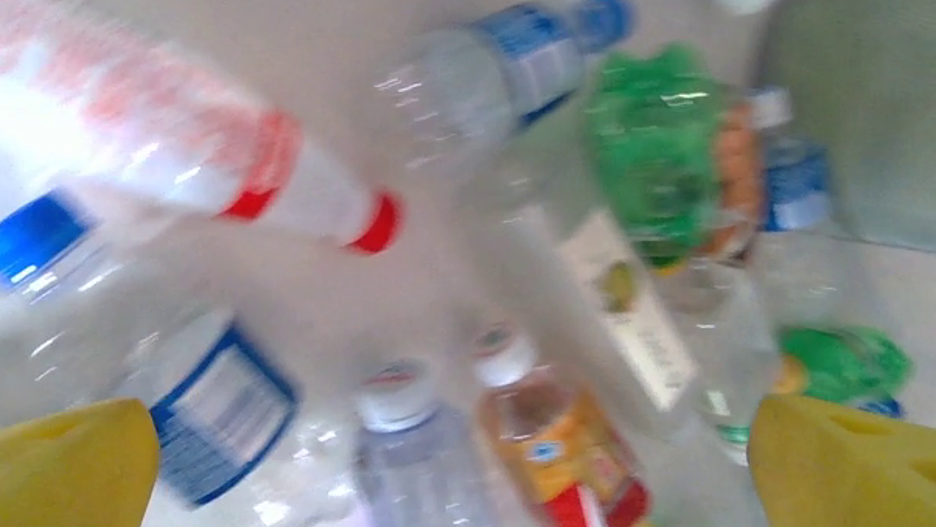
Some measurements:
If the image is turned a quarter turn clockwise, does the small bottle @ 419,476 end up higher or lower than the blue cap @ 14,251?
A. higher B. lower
B
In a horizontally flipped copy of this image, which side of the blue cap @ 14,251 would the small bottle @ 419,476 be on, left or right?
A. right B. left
B
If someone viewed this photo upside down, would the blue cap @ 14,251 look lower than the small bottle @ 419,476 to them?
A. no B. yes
B
